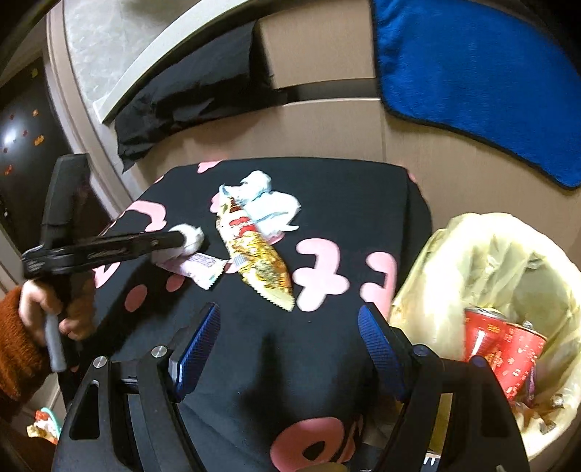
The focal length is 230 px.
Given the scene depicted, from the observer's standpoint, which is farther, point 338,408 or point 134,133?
point 134,133

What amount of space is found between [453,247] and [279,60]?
325mm

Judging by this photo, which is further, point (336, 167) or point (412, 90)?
point (336, 167)

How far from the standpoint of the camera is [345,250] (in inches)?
7.81

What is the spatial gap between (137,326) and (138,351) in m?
0.03

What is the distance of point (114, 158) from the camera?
2.168ft

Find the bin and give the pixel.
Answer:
(510, 254)

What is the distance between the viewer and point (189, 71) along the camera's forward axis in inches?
11.26

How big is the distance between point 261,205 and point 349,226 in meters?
0.10

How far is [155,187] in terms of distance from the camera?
50.2cm

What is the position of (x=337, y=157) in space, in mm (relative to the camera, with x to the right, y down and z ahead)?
(73, -124, 334)

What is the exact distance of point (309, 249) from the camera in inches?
8.33

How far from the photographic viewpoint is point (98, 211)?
1.60 meters

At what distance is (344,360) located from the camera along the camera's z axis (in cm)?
13.3

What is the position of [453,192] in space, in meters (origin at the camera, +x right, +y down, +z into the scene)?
(0.242, -0.067, 0.265)

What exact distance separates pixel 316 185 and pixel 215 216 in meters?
0.14

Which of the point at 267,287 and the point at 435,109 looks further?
the point at 435,109

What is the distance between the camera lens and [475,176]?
22.8 cm
